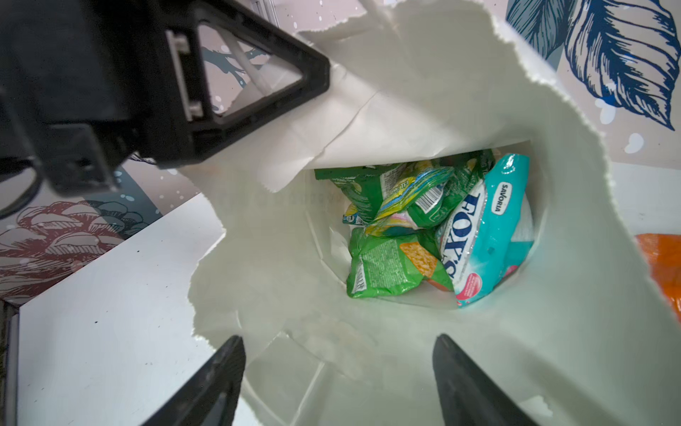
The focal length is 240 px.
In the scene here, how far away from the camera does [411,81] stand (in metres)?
0.13

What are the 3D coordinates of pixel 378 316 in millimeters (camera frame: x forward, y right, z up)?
(223, 37, -92)

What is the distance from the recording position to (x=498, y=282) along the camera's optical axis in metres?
0.21

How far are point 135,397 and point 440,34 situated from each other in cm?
39.6

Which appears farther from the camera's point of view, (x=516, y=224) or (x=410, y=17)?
(x=516, y=224)

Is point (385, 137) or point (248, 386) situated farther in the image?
point (385, 137)

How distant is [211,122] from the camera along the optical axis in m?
0.10

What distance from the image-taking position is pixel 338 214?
0.34 m

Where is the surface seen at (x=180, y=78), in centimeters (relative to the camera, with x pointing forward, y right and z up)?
(8.8, -5.9, 4.5)

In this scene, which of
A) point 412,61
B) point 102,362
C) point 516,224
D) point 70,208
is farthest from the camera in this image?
point 70,208

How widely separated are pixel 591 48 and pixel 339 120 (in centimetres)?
44.1

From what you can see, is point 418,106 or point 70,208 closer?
point 418,106

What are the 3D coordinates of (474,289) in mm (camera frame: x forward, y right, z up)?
(210, 119, -65)

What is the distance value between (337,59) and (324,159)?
0.05 m

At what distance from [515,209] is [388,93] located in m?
0.13

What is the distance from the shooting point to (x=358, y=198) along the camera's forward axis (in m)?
0.31

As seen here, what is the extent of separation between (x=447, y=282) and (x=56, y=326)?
0.55 meters

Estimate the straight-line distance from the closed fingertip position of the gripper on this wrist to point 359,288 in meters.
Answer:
0.16

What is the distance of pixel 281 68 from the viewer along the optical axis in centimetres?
11.8

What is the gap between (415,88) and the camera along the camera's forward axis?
136 millimetres

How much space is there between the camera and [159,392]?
25.4 cm

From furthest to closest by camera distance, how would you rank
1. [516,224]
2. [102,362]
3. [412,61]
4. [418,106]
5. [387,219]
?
[102,362], [387,219], [516,224], [418,106], [412,61]

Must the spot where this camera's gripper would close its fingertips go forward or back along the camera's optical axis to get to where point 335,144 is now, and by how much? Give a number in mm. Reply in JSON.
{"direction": "forward", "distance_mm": 54}

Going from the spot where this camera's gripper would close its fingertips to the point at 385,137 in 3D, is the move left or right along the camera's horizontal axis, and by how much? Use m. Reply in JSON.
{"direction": "right", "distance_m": 0.030}

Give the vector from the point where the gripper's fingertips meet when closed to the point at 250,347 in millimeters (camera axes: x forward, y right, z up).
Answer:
(41, -51, -22)

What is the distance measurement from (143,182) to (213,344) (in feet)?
1.94

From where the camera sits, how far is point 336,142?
14.8 centimetres
